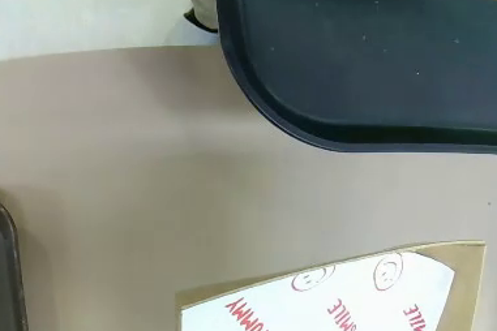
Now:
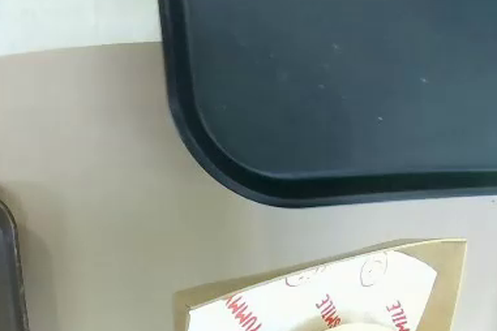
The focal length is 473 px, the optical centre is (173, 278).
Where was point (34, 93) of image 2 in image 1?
[34, 97]
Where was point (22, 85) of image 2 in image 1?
[22, 89]
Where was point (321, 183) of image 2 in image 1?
moved
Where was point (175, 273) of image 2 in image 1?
[173, 275]
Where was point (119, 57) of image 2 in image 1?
[118, 62]
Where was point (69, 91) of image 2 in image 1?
[69, 96]
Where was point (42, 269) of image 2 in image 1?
[41, 271]
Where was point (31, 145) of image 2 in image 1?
[31, 149]
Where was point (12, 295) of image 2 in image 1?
[12, 297]
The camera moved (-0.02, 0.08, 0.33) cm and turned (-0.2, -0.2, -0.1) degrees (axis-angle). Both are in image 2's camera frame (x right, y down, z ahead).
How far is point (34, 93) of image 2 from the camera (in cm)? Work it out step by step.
In image 1: (34, 97)
Lens distortion: too large to triangulate
Depth by eye ≈ 32.9 cm
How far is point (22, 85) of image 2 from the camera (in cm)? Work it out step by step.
In image 1: (22, 89)
Lens distortion: too large to triangulate
Depth by eye ≈ 32.7 cm
